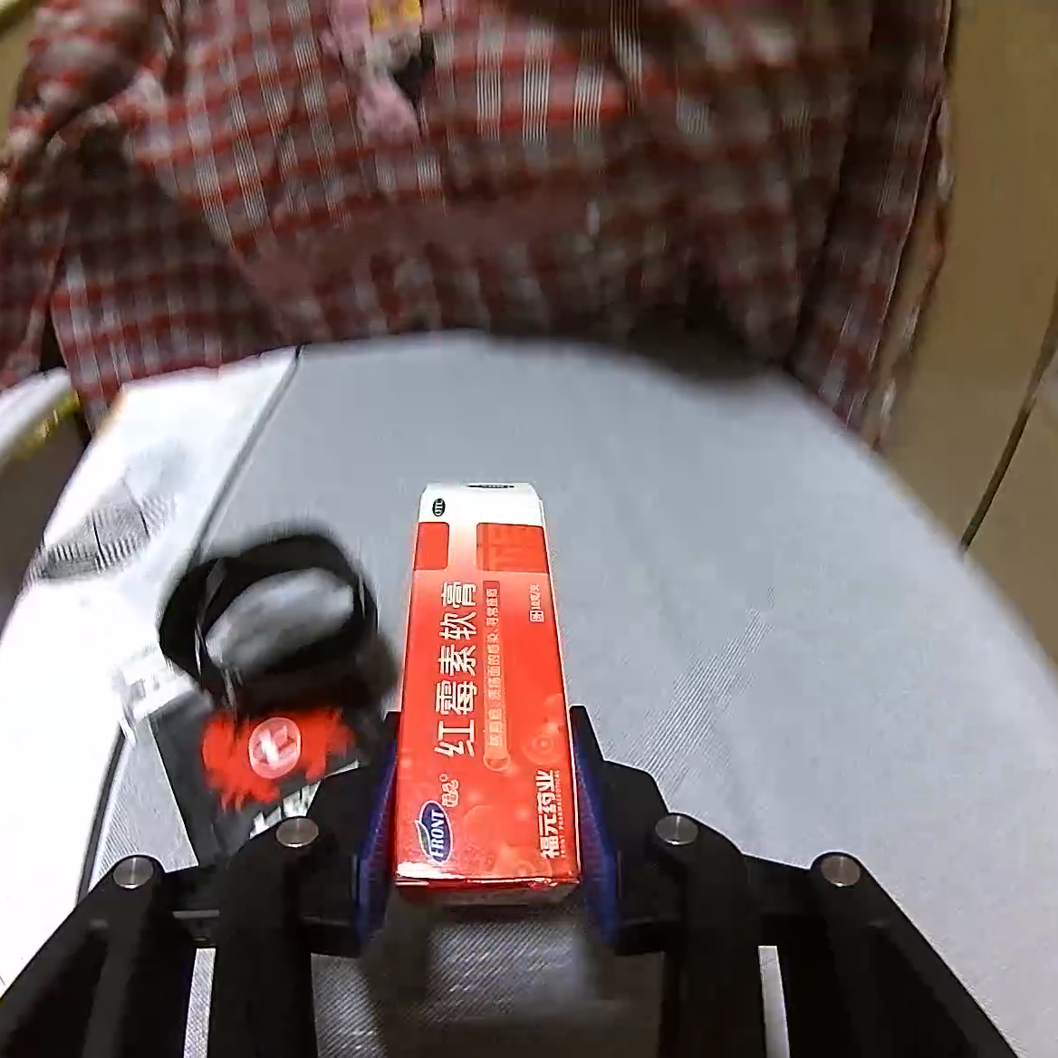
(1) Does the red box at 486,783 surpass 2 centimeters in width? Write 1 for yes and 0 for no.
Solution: 1
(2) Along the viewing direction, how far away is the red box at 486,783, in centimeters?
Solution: 10
